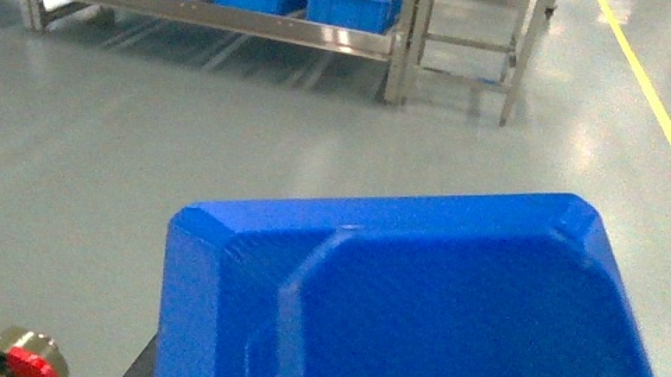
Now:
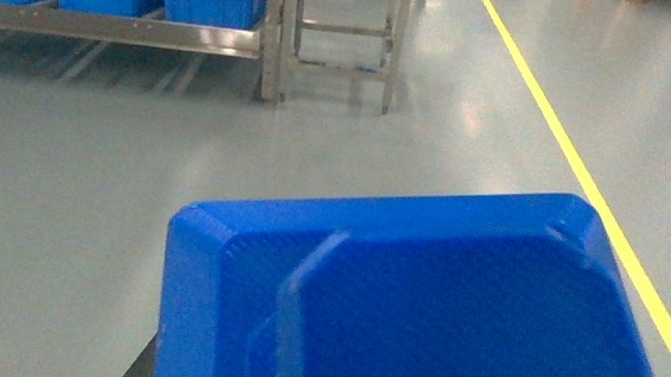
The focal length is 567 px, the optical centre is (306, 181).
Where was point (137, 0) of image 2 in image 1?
[281, 1]
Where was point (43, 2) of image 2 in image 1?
out of view
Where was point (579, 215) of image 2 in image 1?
on the gripper
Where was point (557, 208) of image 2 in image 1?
on the gripper
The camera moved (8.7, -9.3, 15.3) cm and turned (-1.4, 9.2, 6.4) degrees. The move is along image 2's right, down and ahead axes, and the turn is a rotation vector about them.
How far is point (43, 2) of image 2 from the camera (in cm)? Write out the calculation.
Same point in image 1: out of view, so can't triangulate
Depth by eye ≈ 228.8 cm
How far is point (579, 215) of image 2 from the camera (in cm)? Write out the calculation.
Same point in image 1: it moves with the camera, so can't triangulate
Depth by eye ≈ 6.5 cm
